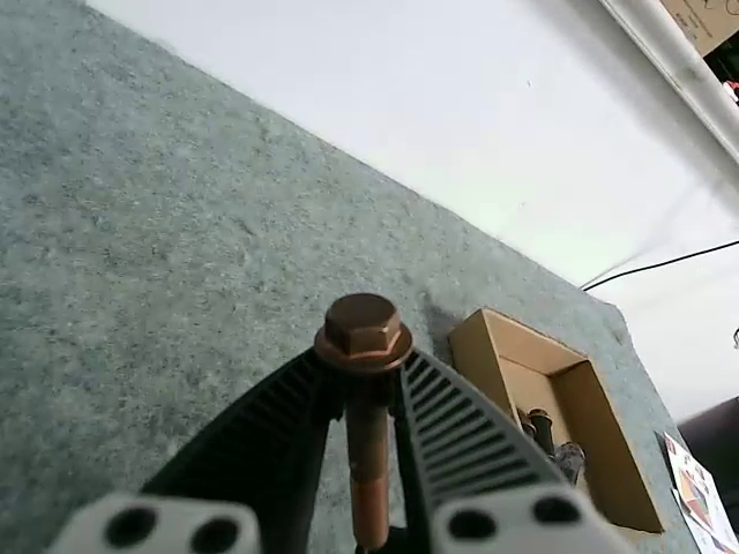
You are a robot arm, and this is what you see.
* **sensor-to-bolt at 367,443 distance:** 13 cm
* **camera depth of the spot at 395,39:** 43 cm
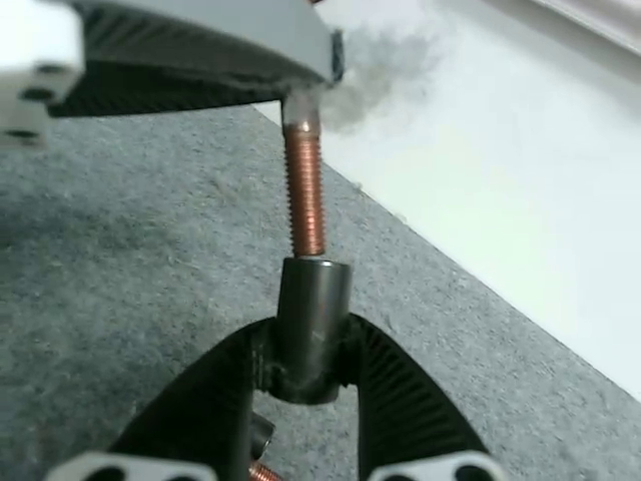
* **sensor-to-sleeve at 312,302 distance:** 12 cm
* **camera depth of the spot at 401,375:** 10 cm
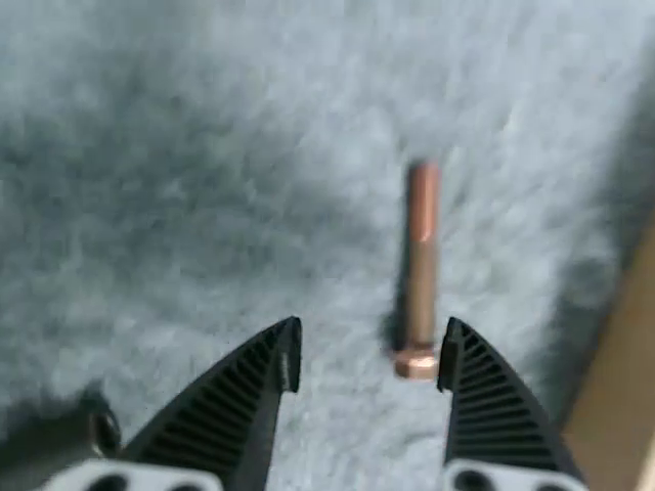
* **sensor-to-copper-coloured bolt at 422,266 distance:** 16 cm
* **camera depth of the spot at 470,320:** 16 cm
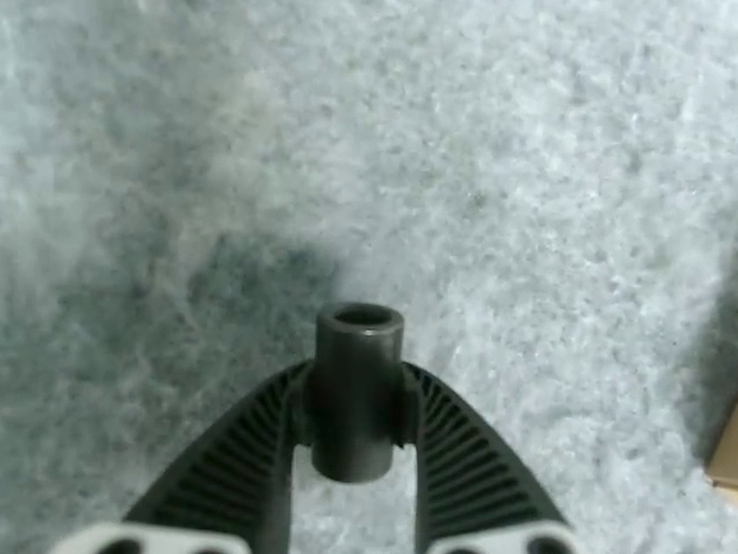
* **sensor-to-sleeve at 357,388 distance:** 11 cm
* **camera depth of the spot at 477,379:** 15 cm
